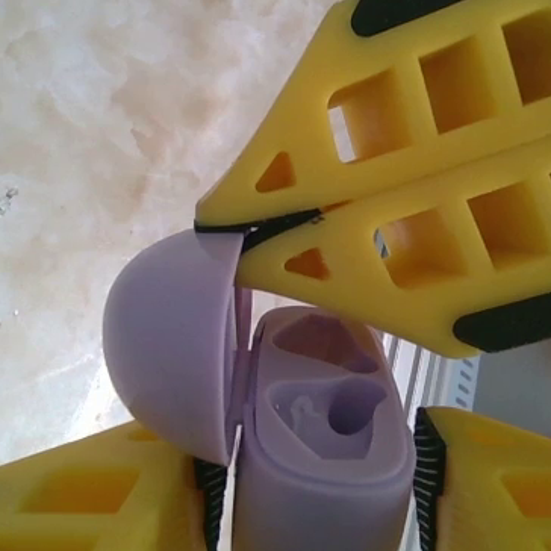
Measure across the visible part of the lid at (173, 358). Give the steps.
Real span ~ 2.7 cm
Endpoints: (168, 440), (183, 232)
Apparent span = sqrt((183 - 168)**2 + (440 - 232)**2) = 209 px
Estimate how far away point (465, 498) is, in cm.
7.1
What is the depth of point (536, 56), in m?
0.081
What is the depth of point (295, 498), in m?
0.063
